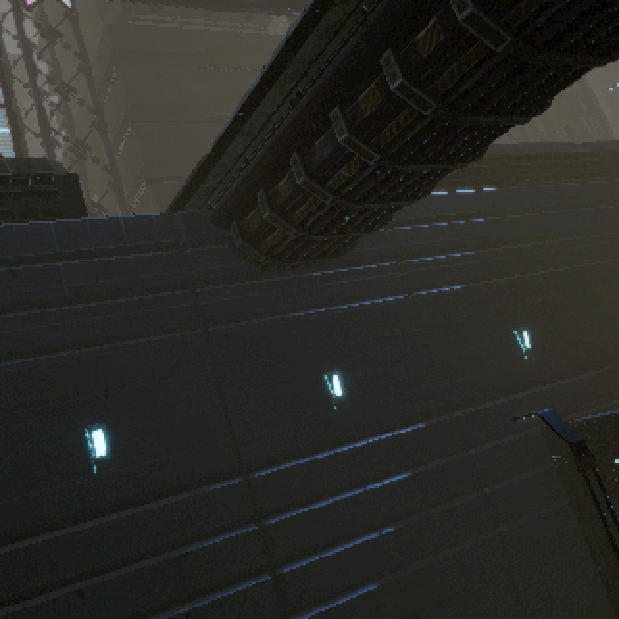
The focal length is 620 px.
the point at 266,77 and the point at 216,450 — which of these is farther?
the point at 216,450

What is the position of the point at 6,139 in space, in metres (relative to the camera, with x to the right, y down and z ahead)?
(-12.07, -6.80, 22.91)

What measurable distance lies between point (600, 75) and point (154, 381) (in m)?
81.7

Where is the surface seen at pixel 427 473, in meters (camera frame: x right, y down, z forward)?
(2.60, 3.80, 14.82)

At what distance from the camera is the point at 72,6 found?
89.2 ft

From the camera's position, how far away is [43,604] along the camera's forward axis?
9643 mm

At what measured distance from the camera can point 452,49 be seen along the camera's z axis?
8.81 metres

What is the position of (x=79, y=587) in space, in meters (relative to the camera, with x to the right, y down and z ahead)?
(-3.97, 4.80, 10.05)

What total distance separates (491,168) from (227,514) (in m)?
14.3

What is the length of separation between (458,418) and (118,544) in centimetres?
899

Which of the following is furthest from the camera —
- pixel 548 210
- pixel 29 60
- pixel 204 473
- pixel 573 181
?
pixel 29 60

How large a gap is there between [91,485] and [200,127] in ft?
69.9

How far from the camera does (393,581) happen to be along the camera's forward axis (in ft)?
43.9

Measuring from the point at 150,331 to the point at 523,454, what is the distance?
1009 centimetres

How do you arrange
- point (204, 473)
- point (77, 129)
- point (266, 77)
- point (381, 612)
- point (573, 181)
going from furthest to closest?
point (77, 129), point (573, 181), point (381, 612), point (204, 473), point (266, 77)

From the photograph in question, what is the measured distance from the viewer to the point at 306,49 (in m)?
10.0

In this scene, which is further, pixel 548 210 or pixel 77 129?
pixel 77 129

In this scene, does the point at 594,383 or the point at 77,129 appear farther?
the point at 77,129

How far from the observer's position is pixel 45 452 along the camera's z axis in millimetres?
10633

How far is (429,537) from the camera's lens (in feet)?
46.7

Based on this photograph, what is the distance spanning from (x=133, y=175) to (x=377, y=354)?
17.1 metres

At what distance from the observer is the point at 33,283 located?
11.3 metres

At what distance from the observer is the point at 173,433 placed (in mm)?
12081
